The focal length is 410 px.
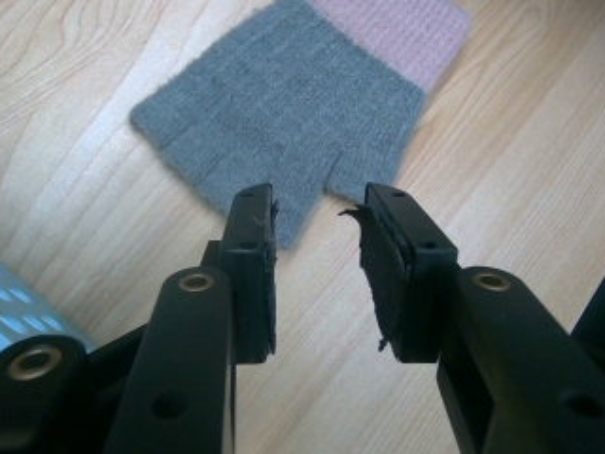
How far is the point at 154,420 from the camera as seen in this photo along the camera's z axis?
0.049m

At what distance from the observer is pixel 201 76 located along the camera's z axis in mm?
187

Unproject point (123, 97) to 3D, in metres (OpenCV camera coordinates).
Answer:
(-0.082, -0.059, 0.185)

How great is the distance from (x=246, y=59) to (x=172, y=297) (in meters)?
0.153

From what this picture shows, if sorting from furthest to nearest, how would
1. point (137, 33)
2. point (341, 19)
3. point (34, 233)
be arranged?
1. point (341, 19)
2. point (137, 33)
3. point (34, 233)

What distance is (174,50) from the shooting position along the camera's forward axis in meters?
0.194

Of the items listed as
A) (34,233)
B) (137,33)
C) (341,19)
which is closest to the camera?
(34,233)

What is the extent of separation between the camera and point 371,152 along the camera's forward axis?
20.4 cm

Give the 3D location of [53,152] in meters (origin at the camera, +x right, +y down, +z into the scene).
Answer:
(-0.108, -0.033, 0.175)

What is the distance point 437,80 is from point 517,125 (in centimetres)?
5.0

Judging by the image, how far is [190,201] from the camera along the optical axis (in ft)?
0.599

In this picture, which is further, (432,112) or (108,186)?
(432,112)

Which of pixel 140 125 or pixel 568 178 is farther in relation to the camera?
pixel 568 178

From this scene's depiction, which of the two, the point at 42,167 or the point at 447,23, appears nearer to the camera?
the point at 42,167

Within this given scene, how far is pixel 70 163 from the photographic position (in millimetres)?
175

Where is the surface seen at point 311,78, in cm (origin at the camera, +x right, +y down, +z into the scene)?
(0.4, -7.3, 20.3)

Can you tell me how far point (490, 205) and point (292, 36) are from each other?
132 mm

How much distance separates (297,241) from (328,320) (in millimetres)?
38

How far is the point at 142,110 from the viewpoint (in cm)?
18.1

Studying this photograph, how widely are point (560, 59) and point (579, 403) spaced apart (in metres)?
0.247

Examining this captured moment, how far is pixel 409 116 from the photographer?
0.693 ft

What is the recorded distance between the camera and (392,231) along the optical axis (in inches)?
3.57
